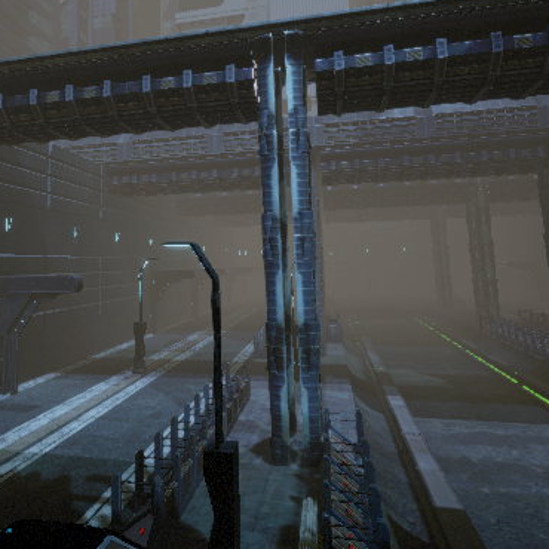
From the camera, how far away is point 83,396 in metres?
19.7

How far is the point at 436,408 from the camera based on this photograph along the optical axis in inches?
912

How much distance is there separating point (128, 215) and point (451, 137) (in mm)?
21533

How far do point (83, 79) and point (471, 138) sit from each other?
70.4 feet

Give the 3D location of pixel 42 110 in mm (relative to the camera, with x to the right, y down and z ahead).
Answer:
(-7792, -5479, 14346)

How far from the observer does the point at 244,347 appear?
31561 mm

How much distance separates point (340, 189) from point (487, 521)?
3190 centimetres

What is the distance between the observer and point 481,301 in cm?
4323

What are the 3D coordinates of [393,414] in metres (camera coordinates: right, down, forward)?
(4.22, 4.96, 19.62)

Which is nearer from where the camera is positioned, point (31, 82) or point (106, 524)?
point (106, 524)

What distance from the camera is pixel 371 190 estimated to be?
4247 centimetres

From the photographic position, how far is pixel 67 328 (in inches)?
1011

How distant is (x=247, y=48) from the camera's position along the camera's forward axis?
13.1 meters

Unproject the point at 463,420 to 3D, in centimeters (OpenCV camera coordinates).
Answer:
(731, 554, 2161)

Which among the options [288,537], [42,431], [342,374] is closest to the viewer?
[288,537]

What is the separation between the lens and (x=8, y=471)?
12.7 metres

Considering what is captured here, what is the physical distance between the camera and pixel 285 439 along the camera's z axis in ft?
44.6

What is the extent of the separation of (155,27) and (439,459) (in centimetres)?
7422

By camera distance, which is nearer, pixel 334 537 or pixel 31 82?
pixel 334 537

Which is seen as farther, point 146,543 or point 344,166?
point 344,166

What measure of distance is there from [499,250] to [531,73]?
2782 inches

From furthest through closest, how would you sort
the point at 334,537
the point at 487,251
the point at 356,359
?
the point at 487,251, the point at 356,359, the point at 334,537

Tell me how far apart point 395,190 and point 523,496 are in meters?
30.5
